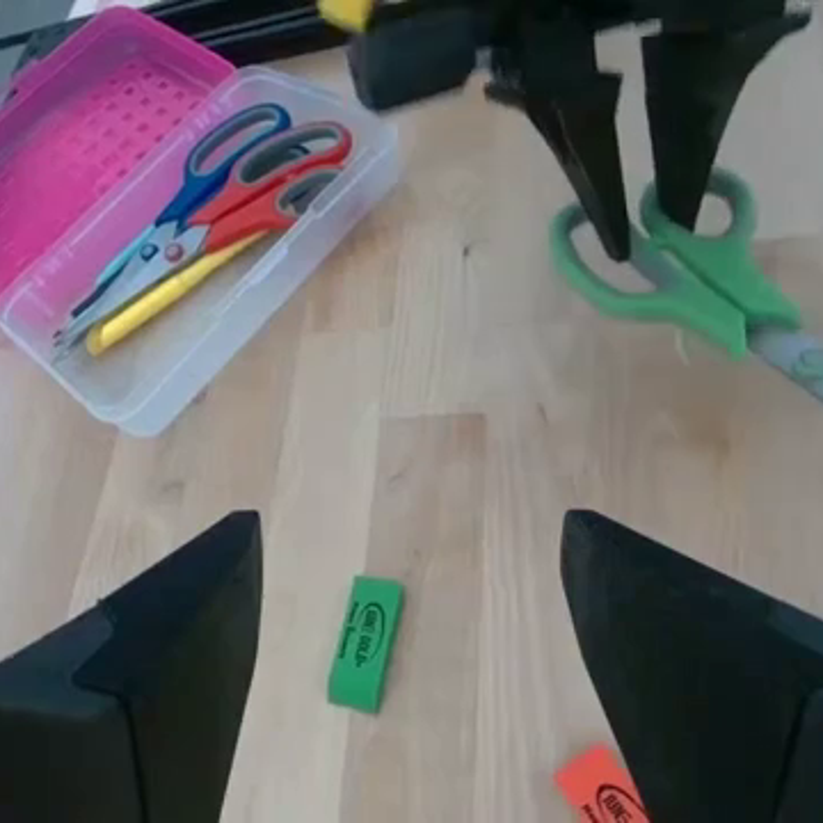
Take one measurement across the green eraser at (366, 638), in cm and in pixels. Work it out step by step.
Real size ≈ 4.9 cm
Endpoints: (350, 707), (381, 578)
Apparent size = sqrt((381 - 350)^2 + (707 - 578)^2) = 133 px
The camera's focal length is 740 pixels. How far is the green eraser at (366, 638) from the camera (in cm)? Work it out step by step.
Depth = focal length * real size / apparent size = 740 * 4.9 / 133 = 27.3 cm
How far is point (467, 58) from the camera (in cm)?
22.0
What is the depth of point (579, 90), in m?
0.230
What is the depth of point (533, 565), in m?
0.282
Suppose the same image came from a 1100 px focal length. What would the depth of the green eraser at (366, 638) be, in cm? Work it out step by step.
Depth = focal length * real size / apparent size = 1100 * 4.9 / 133 = 40.5 cm
